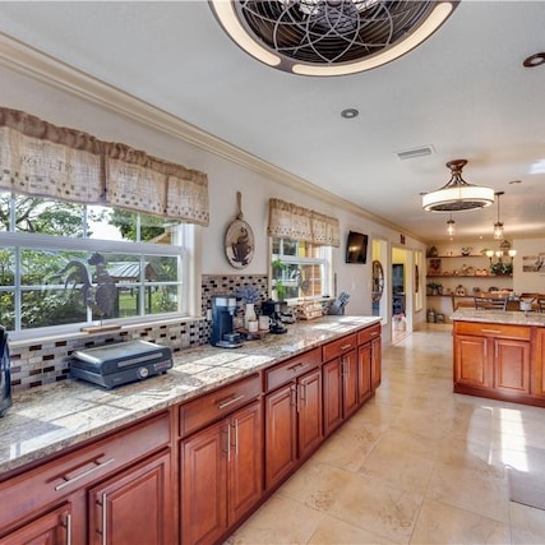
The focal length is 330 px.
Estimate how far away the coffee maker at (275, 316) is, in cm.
285.4
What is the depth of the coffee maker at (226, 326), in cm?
234.8
